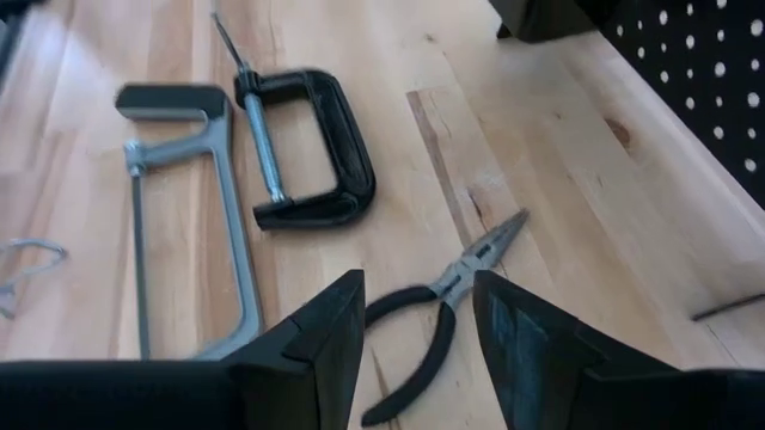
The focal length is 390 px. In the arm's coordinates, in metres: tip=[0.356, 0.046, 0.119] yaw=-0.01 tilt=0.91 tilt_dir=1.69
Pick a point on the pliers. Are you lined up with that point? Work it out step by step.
Pliers: at (447, 290)
Spot straight below the gripper: (438, 363)
Gap right in the image ≈ 0.008 m
Gap up in the image ≈ 0.040 m
Image right, in the arm's axes = (cos(yaw), sin(yaw)) = (cos(-0.01), sin(-0.01)) = (1.000, -0.010)
Image up, in the arm's axes = (-sin(yaw), cos(yaw)) = (0.010, 1.000)
Move = gap right * image right + gap up * image up = 0.008 * (1.000, -0.010) + 0.040 * (0.010, 1.000) = (0.008, 0.040) m
Target = tip + move = (0.356, 0.046) + (0.008, 0.040) = (0.364, 0.086) m
Distance to move = sqrt(0.008^2 + 0.040^2) = 0.041 m
Lined up (within 0.02 m)? 0.041 >= 0.02, so no
